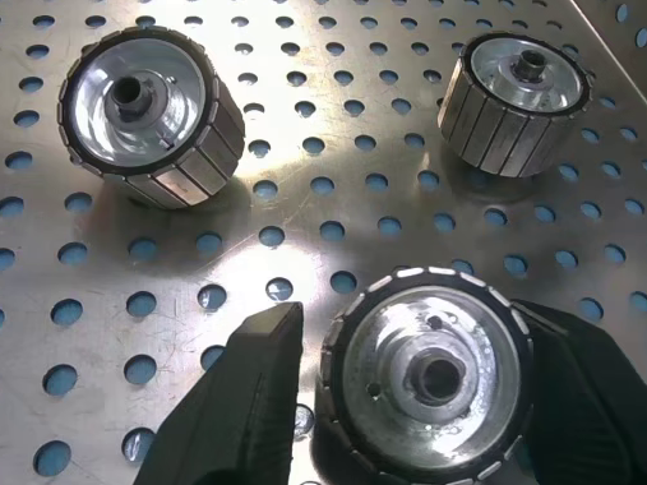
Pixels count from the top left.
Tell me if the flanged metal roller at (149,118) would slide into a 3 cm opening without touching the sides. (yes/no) No
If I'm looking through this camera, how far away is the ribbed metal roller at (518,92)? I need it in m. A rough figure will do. Approx. 0.13 m
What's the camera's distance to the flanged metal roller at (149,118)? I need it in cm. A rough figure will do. Approx. 11 cm
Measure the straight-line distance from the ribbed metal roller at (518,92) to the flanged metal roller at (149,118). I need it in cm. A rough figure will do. Approx. 9 cm
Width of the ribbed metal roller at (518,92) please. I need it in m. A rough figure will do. Approx. 0.03 m
